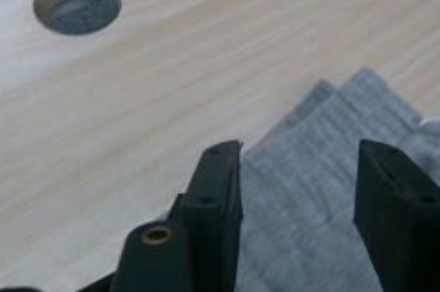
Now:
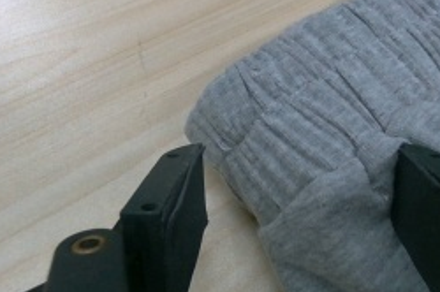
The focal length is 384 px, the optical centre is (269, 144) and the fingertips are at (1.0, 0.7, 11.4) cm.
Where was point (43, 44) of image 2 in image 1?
[34, 155]
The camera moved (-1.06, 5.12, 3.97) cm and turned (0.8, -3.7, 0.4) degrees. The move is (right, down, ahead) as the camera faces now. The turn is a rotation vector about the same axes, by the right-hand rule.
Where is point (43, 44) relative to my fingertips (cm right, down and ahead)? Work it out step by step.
In image 1: (34, 155)
Lens distortion: small
With the camera's turn undone = (34, 155) rotated by (-0.8, 3.7, -0.4) degrees = (67, 161)
Parallax in y = 161 - 44 = 117 px
Pixels from centre = 161 - 144 = 17 px
Depth = (focal length * move down - pixels from centre * move ahead) / parallax = (384 * 5.12 - 17 * 3.97) / 117 = (1966.08 - 67.49) / 117 = 1898.59 / 117 = 16.2 cm
Right of the camera ≈ -9.7 cm
Down from the camera ≈ -4.3 cm
Offset = (right, down, depth) - fingertips = (-9.7, -4.3, 16.2) - (1.0, 0.7, 11.4) = (-10.7, -5.0, 4.8) cm
Between the fingers? no
